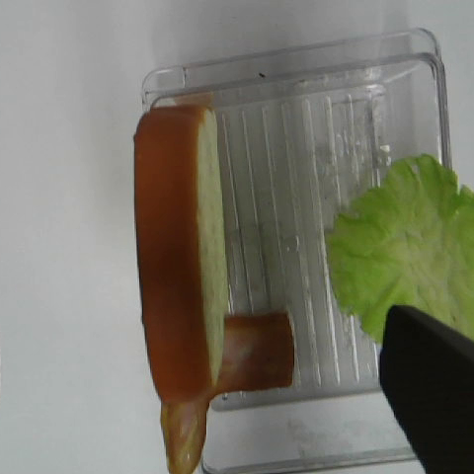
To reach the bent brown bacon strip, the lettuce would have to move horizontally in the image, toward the left.
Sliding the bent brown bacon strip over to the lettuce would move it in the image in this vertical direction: up.
